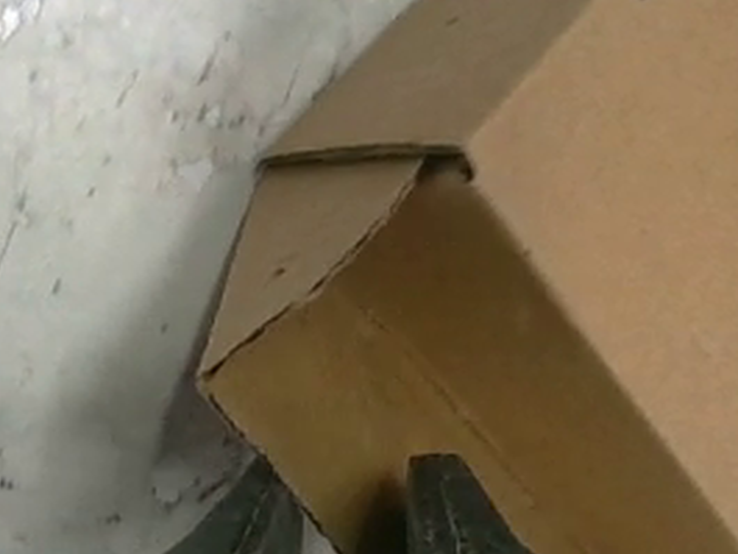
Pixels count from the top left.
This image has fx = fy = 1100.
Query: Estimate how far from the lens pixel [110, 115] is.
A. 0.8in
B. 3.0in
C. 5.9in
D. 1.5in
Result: C.
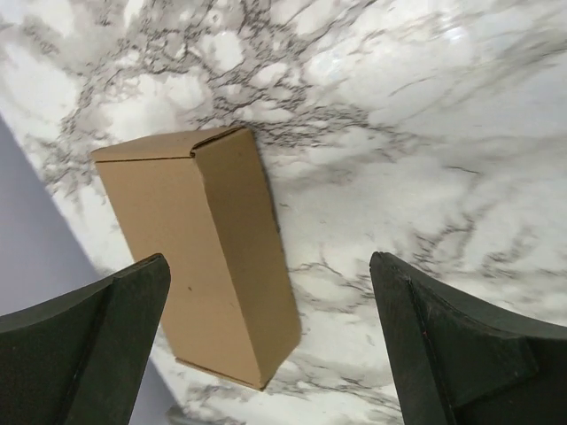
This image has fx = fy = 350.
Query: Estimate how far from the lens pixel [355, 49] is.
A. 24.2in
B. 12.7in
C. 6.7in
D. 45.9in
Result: C.
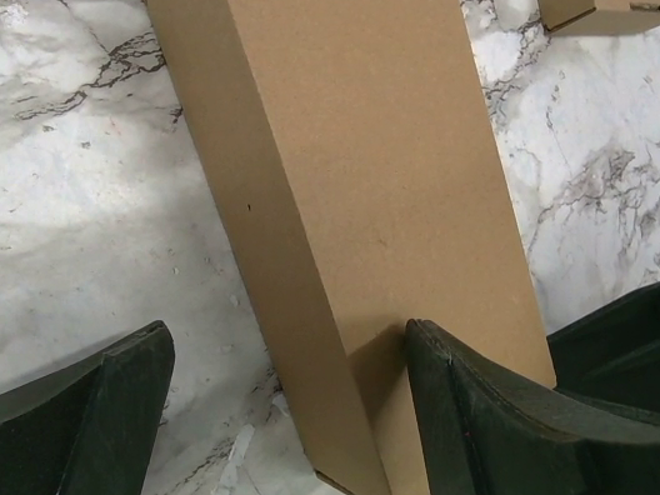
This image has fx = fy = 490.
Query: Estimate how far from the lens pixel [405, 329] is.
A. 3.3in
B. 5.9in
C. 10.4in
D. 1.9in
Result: B.
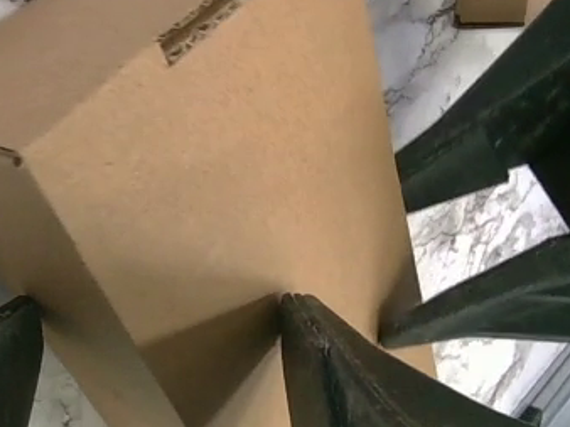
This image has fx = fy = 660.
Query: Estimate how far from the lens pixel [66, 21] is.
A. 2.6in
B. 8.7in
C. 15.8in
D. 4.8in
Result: D.
